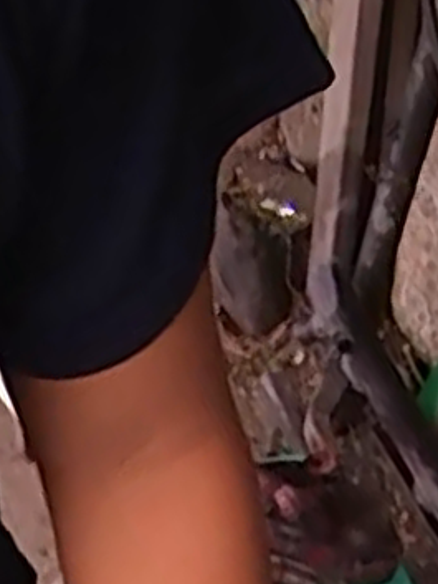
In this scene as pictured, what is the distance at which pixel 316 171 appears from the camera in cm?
151.3

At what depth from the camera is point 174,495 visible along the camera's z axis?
413 millimetres

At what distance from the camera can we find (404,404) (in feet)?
4.382

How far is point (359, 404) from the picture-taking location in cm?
137.4

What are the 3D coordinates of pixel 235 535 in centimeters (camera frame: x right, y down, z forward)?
(0.7, 9.1, 42.4)

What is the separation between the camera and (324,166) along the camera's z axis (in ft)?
4.914

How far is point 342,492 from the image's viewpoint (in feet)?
3.218

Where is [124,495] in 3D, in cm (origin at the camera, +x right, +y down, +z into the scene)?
(-3.4, 7.4, 41.2)

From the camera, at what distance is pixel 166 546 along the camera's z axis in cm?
41.9

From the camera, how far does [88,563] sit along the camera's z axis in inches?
16.85

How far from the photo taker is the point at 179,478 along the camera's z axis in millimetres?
411

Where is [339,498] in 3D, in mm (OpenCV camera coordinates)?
(107, 179, 974)
